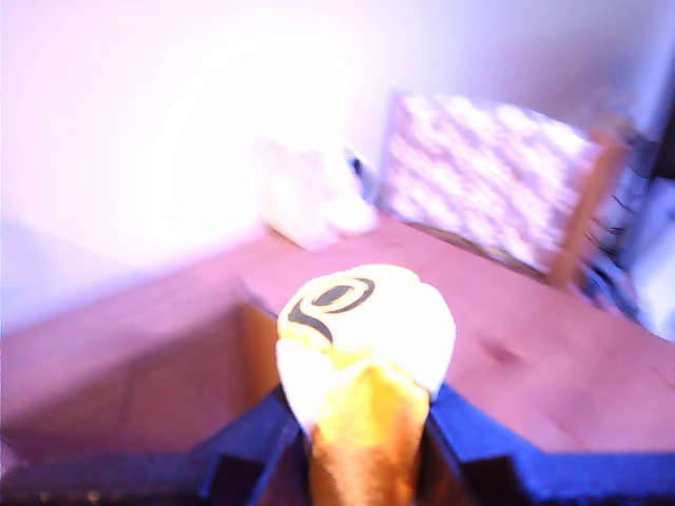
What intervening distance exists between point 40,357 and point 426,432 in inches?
19.86

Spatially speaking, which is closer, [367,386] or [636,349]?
[367,386]

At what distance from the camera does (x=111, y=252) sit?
21.53 inches

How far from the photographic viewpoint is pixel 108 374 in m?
0.461

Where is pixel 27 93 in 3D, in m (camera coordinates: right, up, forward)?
(-0.281, 0.148, 0.429)

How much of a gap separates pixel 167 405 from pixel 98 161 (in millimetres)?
258

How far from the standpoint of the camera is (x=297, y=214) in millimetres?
696

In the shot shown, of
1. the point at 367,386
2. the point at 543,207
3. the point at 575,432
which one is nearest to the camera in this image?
the point at 367,386

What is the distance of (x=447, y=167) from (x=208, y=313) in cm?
42.3

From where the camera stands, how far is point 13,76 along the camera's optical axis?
1.368ft

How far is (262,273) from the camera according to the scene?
603mm

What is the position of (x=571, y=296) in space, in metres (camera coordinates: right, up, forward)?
(0.276, -0.048, 0.572)

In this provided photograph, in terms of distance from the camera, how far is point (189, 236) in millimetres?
603

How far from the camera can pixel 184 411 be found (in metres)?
0.425

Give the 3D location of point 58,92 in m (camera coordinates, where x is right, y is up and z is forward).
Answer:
(-0.262, 0.153, 0.443)

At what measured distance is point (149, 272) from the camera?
1.929 feet

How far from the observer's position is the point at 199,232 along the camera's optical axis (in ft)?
1.996

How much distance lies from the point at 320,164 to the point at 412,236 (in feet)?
0.547

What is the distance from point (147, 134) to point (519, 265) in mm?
481

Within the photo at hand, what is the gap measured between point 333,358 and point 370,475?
0.022 metres

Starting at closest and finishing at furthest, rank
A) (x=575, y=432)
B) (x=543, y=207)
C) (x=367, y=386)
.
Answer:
(x=367, y=386) < (x=575, y=432) < (x=543, y=207)

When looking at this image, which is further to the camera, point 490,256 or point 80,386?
point 490,256

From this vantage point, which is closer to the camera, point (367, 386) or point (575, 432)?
point (367, 386)
